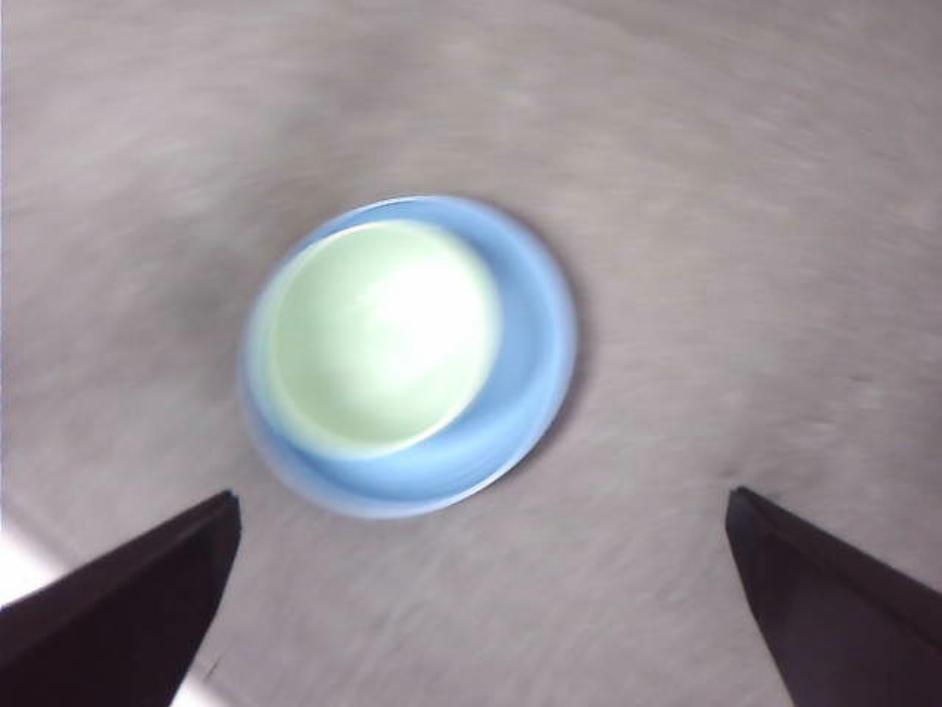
1. What's the camera depth reading for the green bowl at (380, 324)?
about 41.7 cm
2. lateral delta fingertips to the green bowl
left by 6.5 cm
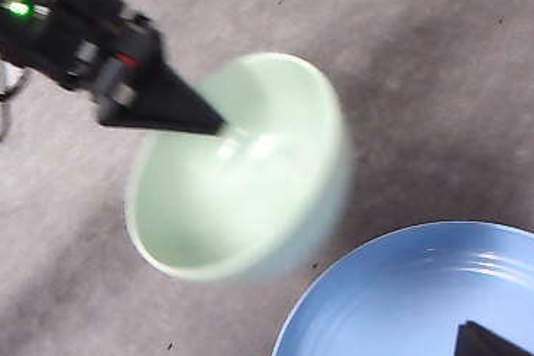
3. What's the camera depth reading for the green bowl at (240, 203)?
about 42.2 cm
4. lateral delta fingertips to the green bowl
right by 1.6 cm
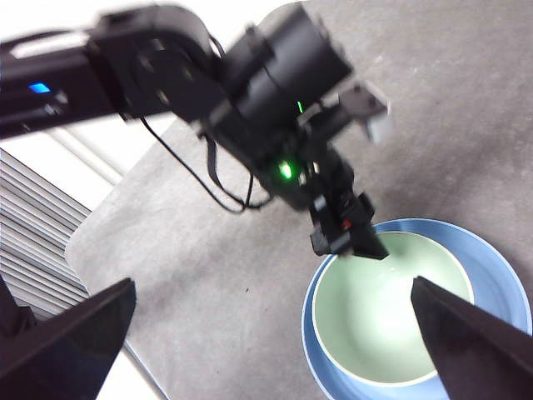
5. What's the camera depth reading for the blue plate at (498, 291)?
about 32.9 cm
6. lateral delta fingertips to the blue plate
right by 19.6 cm
